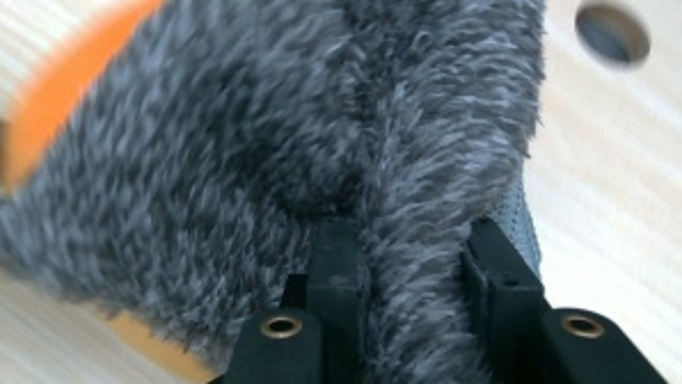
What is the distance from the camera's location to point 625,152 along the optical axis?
265 millimetres

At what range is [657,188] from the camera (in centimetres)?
25.9

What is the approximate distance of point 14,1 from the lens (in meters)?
0.245

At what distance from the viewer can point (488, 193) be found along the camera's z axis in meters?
0.091

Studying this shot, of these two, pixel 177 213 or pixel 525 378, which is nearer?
pixel 525 378

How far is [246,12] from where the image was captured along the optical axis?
0.294 ft

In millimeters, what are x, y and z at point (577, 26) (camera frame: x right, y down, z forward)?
(144, -100, 299)

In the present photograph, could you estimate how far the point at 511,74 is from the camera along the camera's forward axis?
0.303ft

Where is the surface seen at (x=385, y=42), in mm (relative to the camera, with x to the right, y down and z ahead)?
(9, -29, 98)

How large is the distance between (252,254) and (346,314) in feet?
0.108

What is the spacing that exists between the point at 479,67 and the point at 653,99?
247 millimetres

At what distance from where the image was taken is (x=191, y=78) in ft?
0.293

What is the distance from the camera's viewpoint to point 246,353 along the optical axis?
0.214 ft

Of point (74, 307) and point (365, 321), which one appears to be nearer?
point (365, 321)

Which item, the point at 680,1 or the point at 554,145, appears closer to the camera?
the point at 554,145

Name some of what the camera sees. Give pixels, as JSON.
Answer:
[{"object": "round orange plush toy", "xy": [65, 65]}]

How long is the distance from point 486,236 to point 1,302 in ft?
0.627

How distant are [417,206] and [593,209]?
196mm
